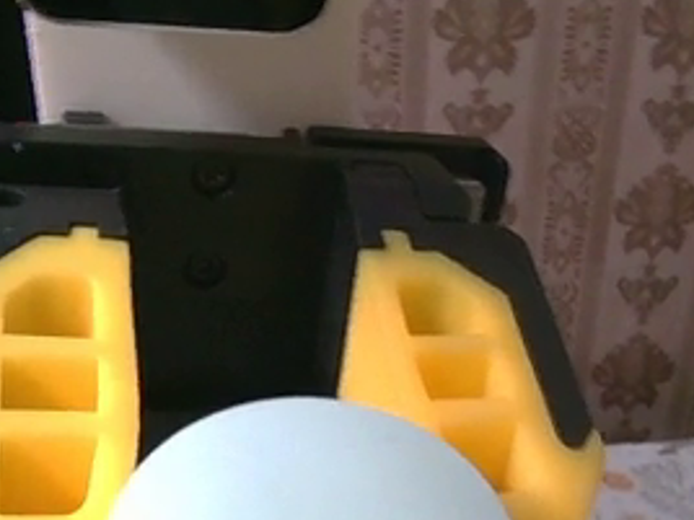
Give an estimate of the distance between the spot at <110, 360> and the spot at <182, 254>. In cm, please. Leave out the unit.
3.9

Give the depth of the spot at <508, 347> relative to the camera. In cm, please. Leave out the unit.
13.1

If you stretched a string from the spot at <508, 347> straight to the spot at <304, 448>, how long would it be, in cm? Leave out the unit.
4.3

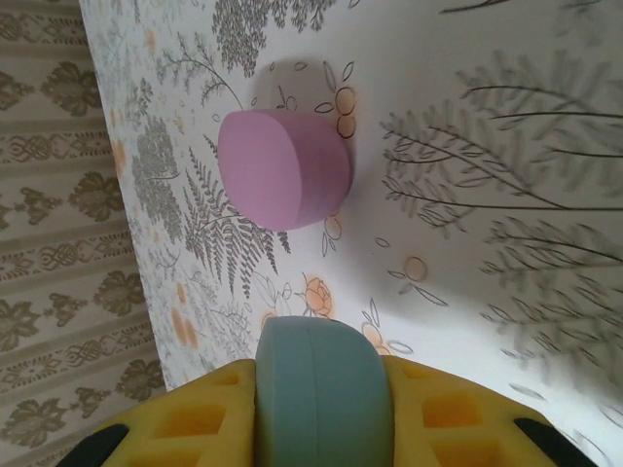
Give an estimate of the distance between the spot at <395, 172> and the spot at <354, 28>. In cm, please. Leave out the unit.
4.6

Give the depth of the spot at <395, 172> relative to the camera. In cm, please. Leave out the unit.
11.4

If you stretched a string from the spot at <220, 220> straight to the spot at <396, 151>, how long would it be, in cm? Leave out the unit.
14.6

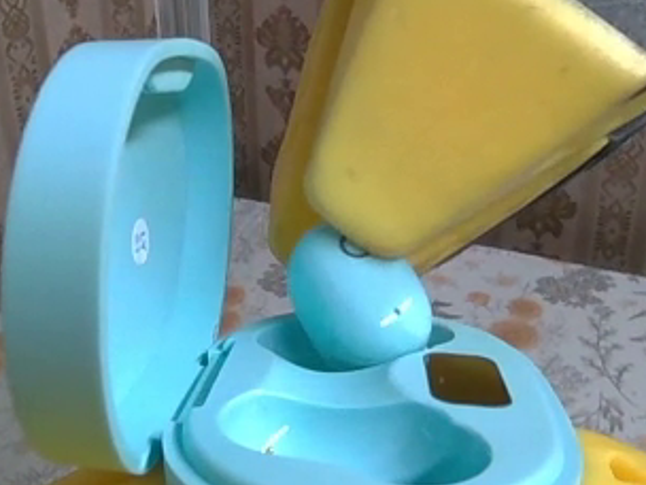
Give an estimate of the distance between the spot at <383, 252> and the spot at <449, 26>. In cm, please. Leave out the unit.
2.7

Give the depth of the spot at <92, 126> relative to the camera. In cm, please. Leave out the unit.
6.2

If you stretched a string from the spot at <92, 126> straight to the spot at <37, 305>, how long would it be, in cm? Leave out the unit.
1.4

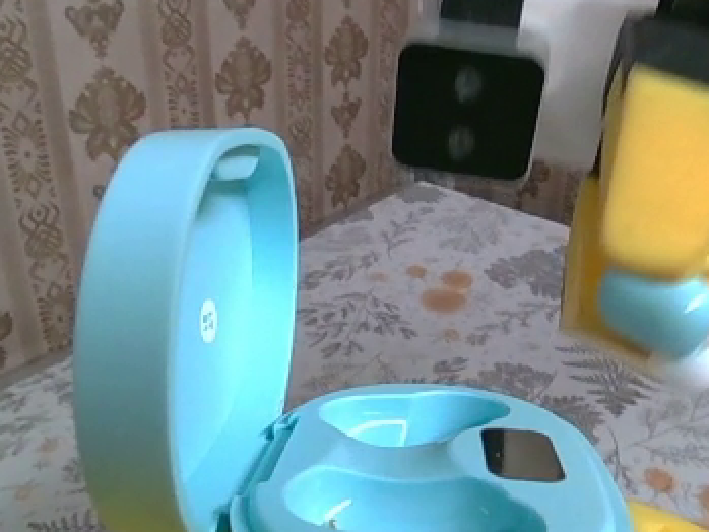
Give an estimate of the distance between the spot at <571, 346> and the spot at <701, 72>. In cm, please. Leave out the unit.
50.6

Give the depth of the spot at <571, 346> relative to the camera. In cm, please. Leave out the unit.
62.9

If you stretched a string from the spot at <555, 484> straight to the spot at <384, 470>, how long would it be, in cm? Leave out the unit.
1.8

